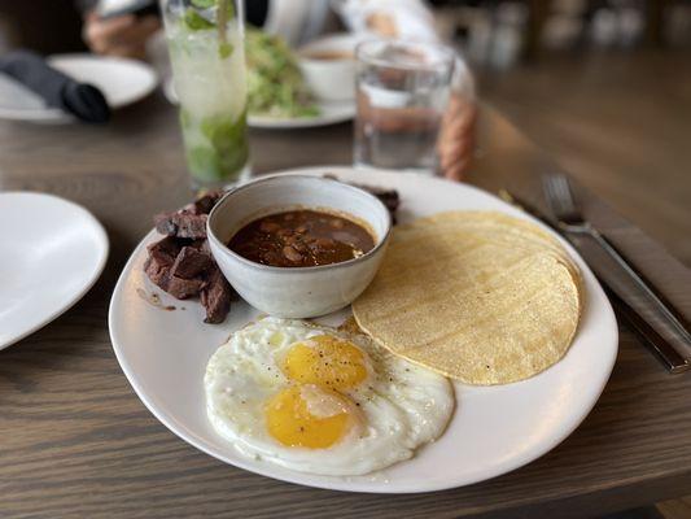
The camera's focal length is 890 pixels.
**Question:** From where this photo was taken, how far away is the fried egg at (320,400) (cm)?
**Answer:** It's 47.4 centimetres away.

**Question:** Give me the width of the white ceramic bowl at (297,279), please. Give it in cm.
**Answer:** About 10.5 centimetres, judging by the image.

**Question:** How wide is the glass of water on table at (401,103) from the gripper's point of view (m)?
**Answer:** Best guess: 0.076 metres.

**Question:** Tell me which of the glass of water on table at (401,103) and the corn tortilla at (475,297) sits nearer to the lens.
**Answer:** The corn tortilla, I think.

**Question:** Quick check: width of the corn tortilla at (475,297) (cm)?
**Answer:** About 13.5 centimetres across.

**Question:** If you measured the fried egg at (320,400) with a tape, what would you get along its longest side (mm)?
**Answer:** About 134 millimetres, I think.

